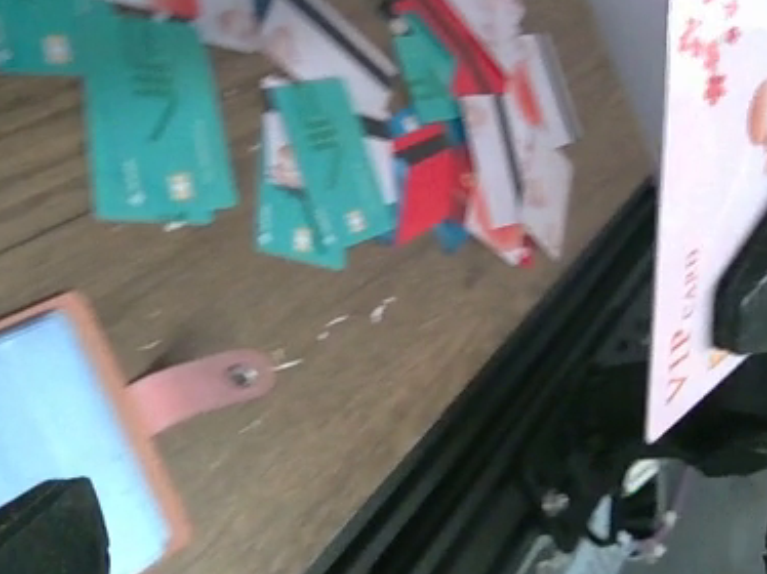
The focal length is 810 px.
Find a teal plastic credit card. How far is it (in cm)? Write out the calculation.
Position in the image: (327, 140)
Edges: (305, 80), (363, 240)
Apparent size = √((363 − 305)² + (240 − 80)²) = 170 px
True size ≈ 8.7 cm
Depth = focal length × true size / apparent size = 810 × 8.7 / 170 = 41.5 cm
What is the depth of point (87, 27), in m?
0.33
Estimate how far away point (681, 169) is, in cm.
13.2
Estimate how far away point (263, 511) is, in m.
0.34
